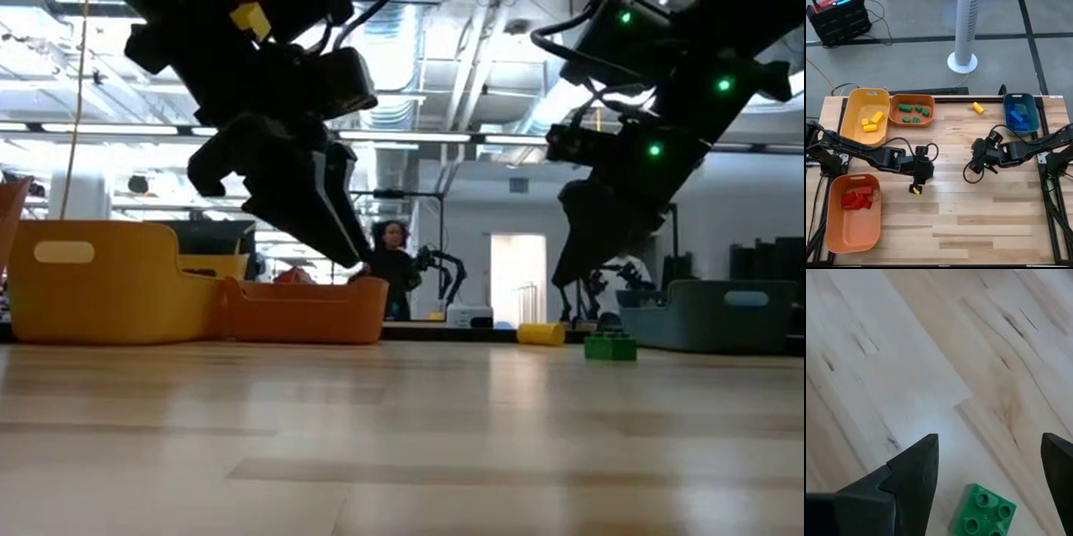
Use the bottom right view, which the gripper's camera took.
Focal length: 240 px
> Please estimate how far the green block @ 984,510 lies ahead of the gripper tips along its pointing axis.
2.2cm.
> up or down in the picture so the gripper points at the green block @ 984,510
Down.
